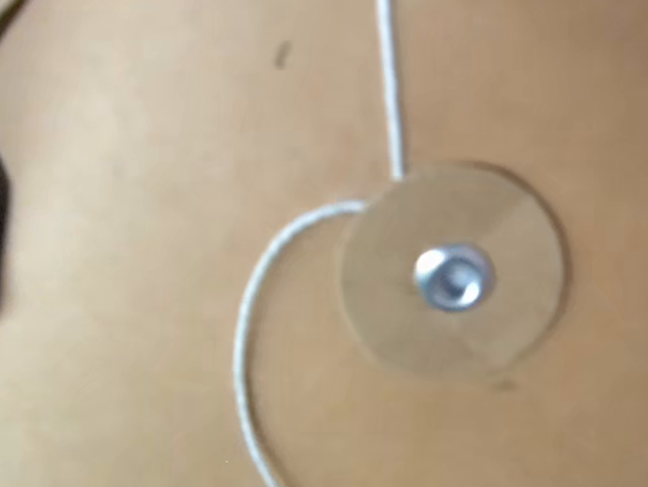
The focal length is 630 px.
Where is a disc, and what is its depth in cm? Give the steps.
Pixel: (454, 275)
Edges: (341, 271), (565, 271)
Apparent span = 565 - 341 = 224 px
True span ≈ 2.6 cm
Depth = focal length × true span / apparent span = 630 × 2.6 / 224 = 7.3 cm
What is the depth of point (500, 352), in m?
0.075
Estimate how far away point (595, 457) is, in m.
0.077
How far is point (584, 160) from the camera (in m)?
0.068
